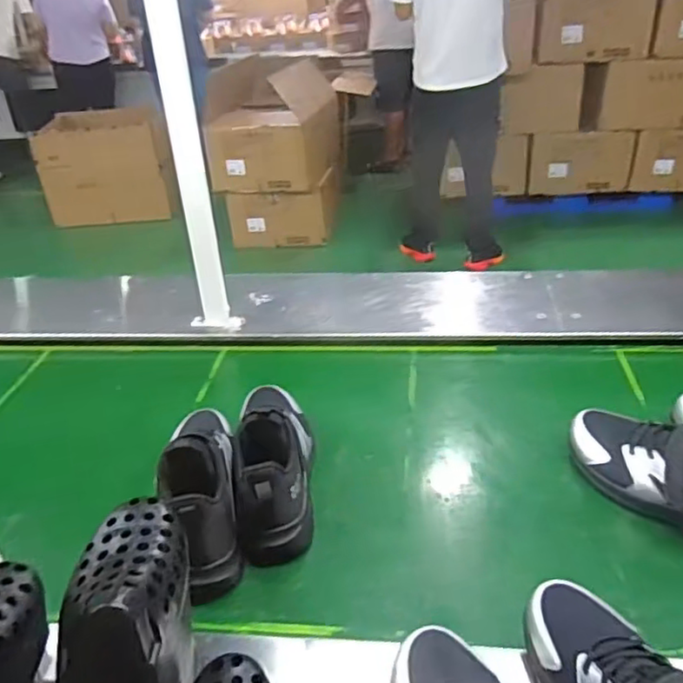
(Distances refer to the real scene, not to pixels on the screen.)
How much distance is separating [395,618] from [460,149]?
232.8 cm

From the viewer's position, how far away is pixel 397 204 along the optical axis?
2877 mm

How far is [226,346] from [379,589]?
564 millimetres

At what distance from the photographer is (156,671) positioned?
454mm

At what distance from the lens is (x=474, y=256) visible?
9.329 feet

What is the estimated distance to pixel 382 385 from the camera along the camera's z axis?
998 mm

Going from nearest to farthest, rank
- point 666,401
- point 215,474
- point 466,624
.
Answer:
point 466,624
point 215,474
point 666,401

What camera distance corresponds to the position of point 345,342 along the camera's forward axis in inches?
44.33

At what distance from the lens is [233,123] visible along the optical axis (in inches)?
108.90

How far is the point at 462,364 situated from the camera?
100.6cm

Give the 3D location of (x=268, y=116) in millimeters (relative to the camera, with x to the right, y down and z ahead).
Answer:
(-320, -990, 2778)

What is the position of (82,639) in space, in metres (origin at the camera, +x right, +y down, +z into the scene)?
(-0.183, 0.210, 0.444)

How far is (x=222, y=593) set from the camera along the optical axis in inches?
26.49

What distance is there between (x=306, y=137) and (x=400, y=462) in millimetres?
2276

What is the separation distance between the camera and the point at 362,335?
114.4 centimetres

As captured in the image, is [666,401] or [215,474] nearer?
[215,474]

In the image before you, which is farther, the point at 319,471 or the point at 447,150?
the point at 447,150

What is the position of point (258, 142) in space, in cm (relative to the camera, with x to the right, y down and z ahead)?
(-36.9, -88.7, 280.4)

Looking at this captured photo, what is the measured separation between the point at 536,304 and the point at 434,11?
1621 mm

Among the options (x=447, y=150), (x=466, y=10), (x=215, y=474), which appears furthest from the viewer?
(x=447, y=150)

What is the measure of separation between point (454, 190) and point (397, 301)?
1708 millimetres

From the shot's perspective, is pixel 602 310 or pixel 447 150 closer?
pixel 602 310

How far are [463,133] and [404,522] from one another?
85.65 inches
